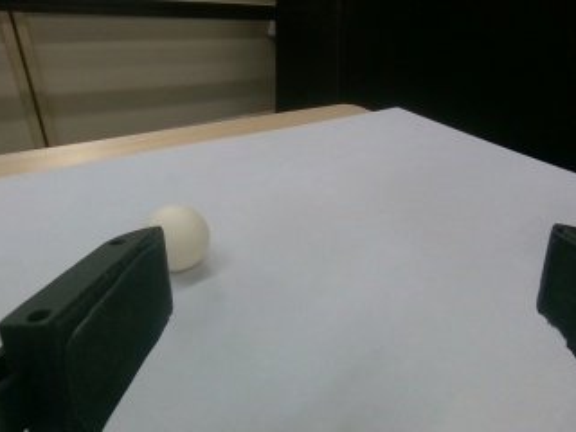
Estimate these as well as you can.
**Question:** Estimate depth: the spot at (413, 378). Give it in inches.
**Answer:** 7.5 in

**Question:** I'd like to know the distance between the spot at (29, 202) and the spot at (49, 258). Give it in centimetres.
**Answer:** 7.6 cm

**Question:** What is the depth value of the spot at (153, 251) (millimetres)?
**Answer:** 80 mm

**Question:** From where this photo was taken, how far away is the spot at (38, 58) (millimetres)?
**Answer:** 1255 mm

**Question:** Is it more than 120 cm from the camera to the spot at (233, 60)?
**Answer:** yes

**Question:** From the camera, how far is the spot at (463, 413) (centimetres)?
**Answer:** 17.7 cm

